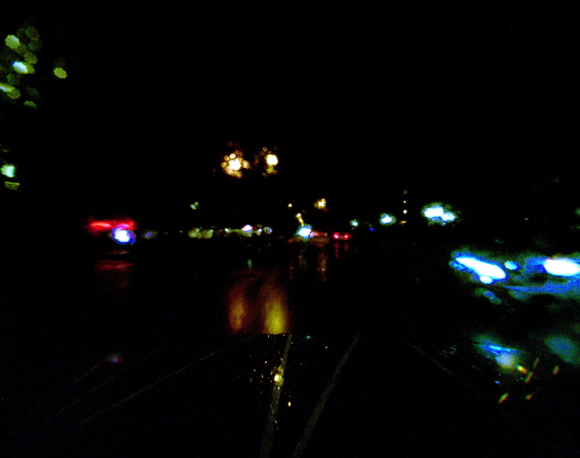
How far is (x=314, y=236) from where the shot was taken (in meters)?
56.3

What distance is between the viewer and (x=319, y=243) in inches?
1148

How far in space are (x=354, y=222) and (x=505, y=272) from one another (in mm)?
70956

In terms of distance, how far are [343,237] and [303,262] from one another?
59.5 feet

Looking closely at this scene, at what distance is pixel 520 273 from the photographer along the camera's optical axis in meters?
3.85

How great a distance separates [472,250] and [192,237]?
171ft

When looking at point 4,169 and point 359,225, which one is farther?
point 359,225

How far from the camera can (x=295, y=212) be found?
49272mm

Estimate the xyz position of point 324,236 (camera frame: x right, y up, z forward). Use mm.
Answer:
(10564, -1613, 65325)

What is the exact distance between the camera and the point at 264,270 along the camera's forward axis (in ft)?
30.1

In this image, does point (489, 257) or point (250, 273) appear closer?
point (489, 257)

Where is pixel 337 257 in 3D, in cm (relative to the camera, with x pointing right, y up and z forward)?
(300, -172, 1329)

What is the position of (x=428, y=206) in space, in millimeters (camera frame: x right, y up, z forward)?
(37456, 6685, 55445)

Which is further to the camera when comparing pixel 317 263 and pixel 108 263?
pixel 108 263

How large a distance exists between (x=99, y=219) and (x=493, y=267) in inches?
1866

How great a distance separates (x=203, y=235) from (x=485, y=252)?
182 ft

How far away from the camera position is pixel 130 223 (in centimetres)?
3758

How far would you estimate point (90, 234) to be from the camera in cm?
3558

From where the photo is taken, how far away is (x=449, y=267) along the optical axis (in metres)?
4.30

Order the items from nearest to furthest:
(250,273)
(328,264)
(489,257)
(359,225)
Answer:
(489,257) < (250,273) < (328,264) < (359,225)

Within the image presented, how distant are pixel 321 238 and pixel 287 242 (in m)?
37.3

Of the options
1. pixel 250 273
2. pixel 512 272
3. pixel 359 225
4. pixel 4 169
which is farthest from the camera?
pixel 359 225

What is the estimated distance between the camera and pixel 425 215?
5583cm
